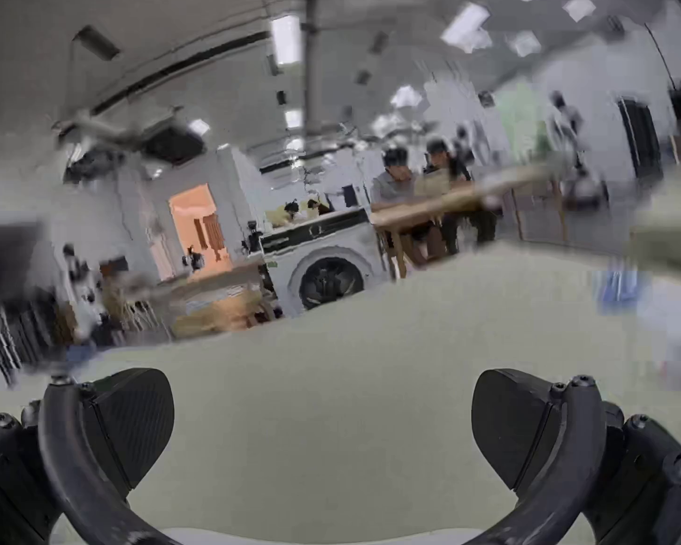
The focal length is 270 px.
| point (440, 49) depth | 462.7 cm |
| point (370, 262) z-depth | 139.0 cm |
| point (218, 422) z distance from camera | 40.0 cm |
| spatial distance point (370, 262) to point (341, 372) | 93.6 cm |
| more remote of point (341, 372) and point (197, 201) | Point (197, 201) |
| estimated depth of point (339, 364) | 53.1 cm |
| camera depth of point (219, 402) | 46.4 cm |
